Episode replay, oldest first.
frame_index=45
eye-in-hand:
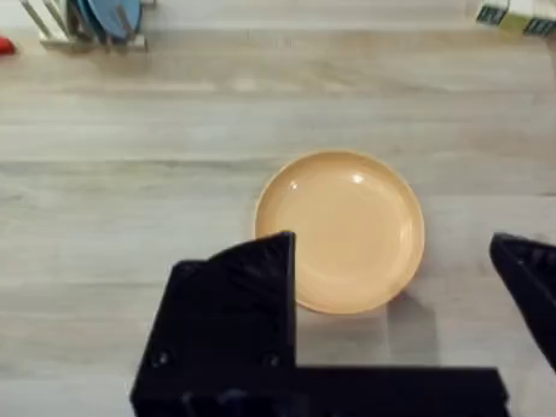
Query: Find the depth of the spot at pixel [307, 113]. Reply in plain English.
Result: I'd say 52.3 centimetres.
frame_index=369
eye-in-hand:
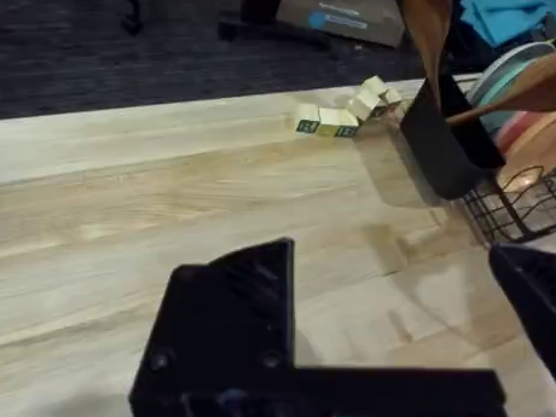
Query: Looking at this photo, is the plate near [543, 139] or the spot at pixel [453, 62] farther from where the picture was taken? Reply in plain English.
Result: The spot at pixel [453, 62] sits farther back.
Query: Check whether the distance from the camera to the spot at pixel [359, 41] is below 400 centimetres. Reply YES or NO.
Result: YES
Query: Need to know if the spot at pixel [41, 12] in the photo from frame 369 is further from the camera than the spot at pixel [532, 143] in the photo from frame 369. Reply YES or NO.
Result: YES
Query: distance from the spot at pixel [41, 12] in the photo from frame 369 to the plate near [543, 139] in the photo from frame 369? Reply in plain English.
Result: Roughly 180.8 centimetres.
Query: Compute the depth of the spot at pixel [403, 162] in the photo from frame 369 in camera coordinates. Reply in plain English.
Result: It's about 68.4 centimetres away.
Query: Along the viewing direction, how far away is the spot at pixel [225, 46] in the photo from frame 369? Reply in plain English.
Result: Somewhere near 189.9 centimetres.
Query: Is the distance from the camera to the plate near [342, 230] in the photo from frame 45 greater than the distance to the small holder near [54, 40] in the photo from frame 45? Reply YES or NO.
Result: NO
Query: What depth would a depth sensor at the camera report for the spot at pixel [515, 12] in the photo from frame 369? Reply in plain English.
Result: 193.4 centimetres, roughly.
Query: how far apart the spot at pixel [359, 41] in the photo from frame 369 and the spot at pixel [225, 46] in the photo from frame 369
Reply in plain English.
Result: Around 68.6 centimetres.
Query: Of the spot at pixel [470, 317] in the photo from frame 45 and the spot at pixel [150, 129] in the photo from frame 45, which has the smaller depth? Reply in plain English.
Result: I'd say the spot at pixel [470, 317] in the photo from frame 45.
